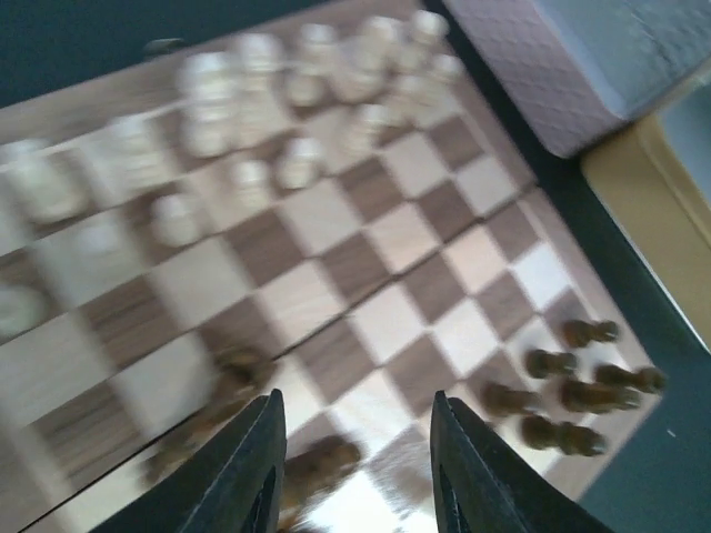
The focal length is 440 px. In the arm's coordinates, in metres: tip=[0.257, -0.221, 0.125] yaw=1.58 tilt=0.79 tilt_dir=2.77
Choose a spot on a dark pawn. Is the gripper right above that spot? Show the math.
Dark pawn: at (573, 439)
Where the gripper would land: (282, 406)
Offset right in the picture: about 0.120 m
Offset up in the picture: about -0.014 m
Picture right, in the arm's axes = (cos(yaw), sin(yaw)) = (cos(1.58), sin(1.58)) = (-0.009, 1.000)
Picture up, in the arm's axes = (-sin(yaw), cos(yaw)) = (-1.000, -0.009)
Move = offset right * picture right + offset up * picture up = 0.120 * (-0.009, 1.000) + (-0.014) * (-1.000, -0.009) = (0.013, 0.120) m
Target = tip + move = (0.257, -0.221) + (0.013, 0.120) = (0.270, -0.101) m
Length of the move = sqrt(0.013^2 + 0.120^2) = 0.121 m
Lined up (within 0.02 m)? 0.121 >= 0.02, so no
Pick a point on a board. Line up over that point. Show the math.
Board: at (401, 280)
Where the gripper would land: (282, 406)
Offset right in the picture: about 0.055 m
Offset up in the picture: about 0.058 m
Picture right, in the arm's axes = (cos(yaw), sin(yaw)) = (cos(1.58), sin(1.58)) = (-0.009, 1.000)
Picture up, in the arm's axes = (-sin(yaw), cos(yaw)) = (-1.000, -0.009)
Move = offset right * picture right + offset up * picture up = 0.055 * (-0.009, 1.000) + 0.058 * (-1.000, -0.009) = (-0.058, 0.054) m
Target = tip + move = (0.257, -0.221) + (-0.058, 0.054) = (0.199, -0.167) m
Length of the move = sqrt((-0.058)^2 + 0.054^2) = 0.079 m
Lined up to begin with (within 0.02 m)? 0.079 >= 0.02, so no
